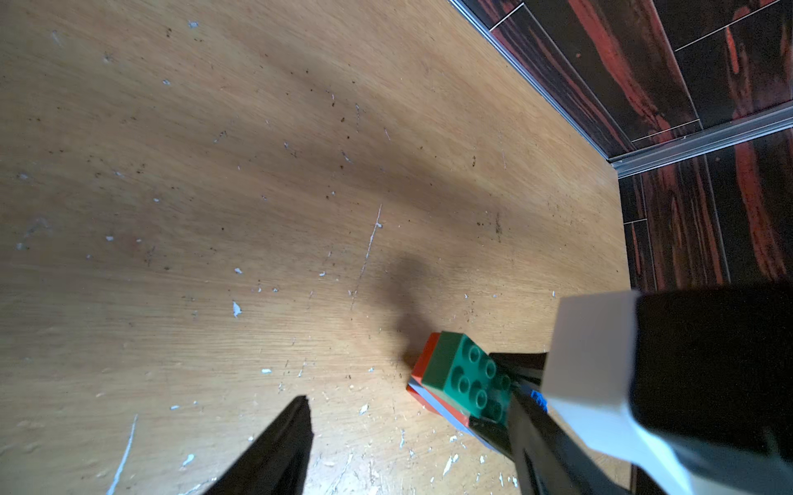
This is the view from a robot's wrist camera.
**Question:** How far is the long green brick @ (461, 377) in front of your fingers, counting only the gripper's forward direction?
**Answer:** 5.1 cm

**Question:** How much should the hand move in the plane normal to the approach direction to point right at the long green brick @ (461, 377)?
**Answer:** Right by 3.3 cm and down by 4.7 cm

